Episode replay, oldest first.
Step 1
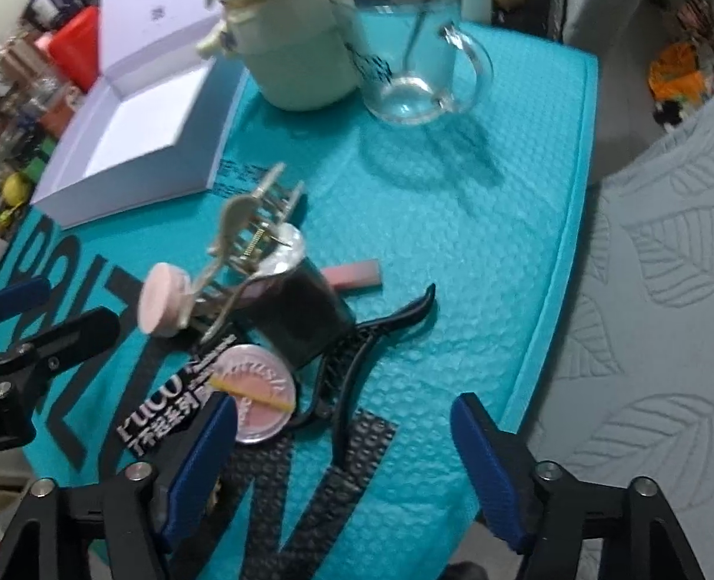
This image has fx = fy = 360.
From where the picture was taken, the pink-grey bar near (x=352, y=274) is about 8.3 inches away.
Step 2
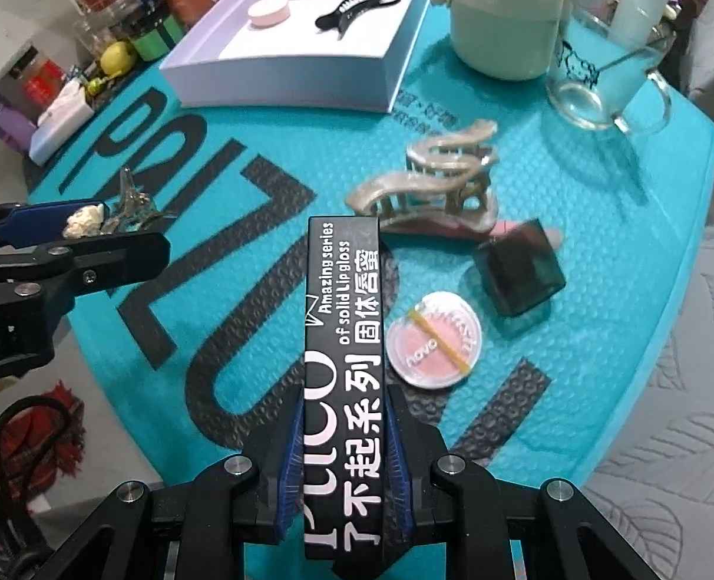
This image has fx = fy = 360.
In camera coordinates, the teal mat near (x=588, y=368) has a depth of 7.5 inches.
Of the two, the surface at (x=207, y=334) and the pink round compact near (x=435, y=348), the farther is the surface at (x=207, y=334).
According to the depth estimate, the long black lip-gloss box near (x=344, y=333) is 4.5 inches from the camera.
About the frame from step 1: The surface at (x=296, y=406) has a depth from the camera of 7.7 inches.
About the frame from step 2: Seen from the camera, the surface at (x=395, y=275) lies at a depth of 9.0 inches.
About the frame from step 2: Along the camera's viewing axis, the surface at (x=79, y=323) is 9.9 inches out.
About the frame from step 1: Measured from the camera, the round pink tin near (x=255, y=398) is 7.4 inches away.
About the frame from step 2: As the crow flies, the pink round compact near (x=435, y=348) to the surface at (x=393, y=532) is 4.4 inches.
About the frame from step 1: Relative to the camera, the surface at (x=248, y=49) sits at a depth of 8.5 inches.
